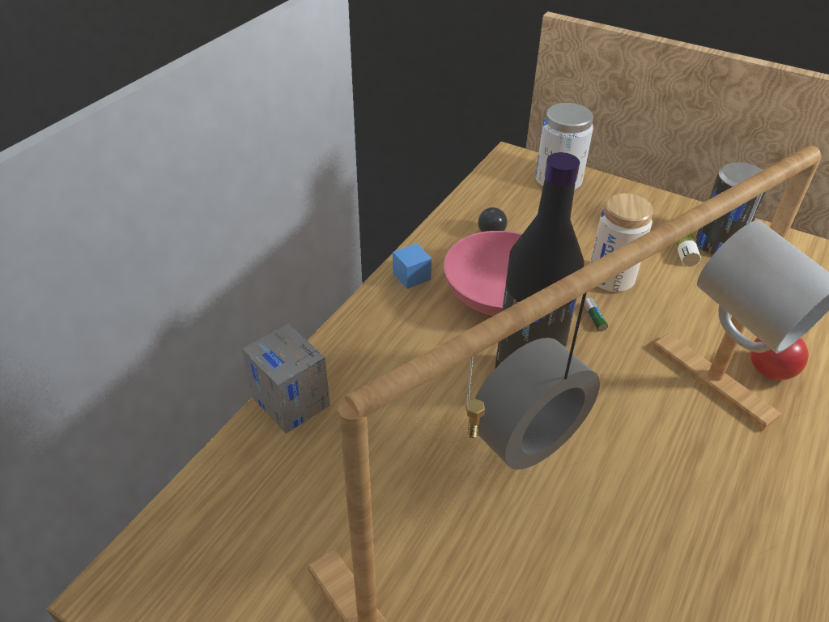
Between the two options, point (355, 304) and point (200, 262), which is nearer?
point (355, 304)

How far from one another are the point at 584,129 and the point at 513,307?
2.207ft

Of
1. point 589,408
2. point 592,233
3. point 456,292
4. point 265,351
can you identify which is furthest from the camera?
point 592,233

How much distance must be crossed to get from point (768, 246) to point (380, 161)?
80.13 inches

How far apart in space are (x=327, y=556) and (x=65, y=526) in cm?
63.5

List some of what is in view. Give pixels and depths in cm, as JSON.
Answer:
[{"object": "bolt", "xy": [474, 415], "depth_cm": 53.1}, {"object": "jar", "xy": [619, 231], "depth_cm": 92.6}]

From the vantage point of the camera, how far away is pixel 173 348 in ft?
3.963

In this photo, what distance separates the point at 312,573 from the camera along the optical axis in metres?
0.691

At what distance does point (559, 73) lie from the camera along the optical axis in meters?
1.321

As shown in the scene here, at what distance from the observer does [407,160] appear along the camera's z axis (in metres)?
2.593

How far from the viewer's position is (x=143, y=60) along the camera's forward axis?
10.322ft

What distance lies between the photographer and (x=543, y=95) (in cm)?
136.2

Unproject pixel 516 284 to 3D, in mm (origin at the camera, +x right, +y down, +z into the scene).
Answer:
(103, -27, 751)

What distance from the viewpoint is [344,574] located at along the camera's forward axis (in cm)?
68.8

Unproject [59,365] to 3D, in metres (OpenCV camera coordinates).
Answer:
(-0.484, 0.075, 1.006)

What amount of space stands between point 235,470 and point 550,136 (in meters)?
0.670

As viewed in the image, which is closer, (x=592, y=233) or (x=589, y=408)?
(x=589, y=408)

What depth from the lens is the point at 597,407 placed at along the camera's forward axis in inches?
33.55
